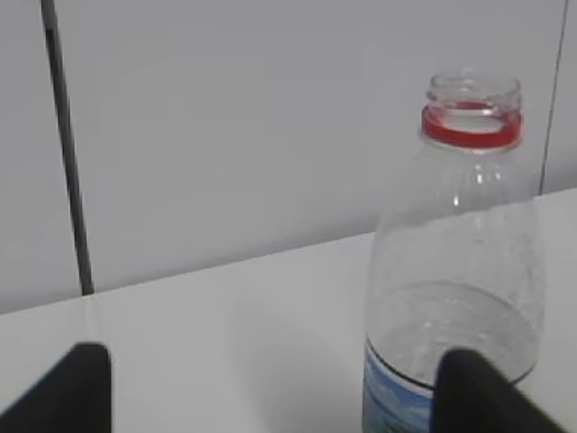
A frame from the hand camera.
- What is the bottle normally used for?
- Holding drinks
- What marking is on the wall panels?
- Dark, roughly vertical lines run down the pale wall.
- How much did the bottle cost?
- I can't tell the bottle's price from the photo.
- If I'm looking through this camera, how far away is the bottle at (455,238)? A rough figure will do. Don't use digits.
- twenty-five centimetres
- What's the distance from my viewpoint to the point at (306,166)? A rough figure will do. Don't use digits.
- fifty-seven centimetres
